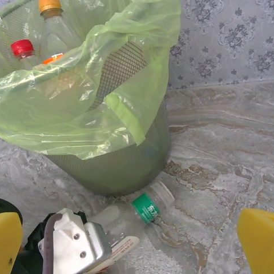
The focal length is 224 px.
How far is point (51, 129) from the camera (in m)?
0.211
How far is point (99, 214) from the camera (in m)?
0.337
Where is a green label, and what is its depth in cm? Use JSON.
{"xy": [146, 207], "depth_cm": 32.4}
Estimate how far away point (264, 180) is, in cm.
34.5
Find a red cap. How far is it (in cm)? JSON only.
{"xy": [22, 47], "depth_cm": 33.9}
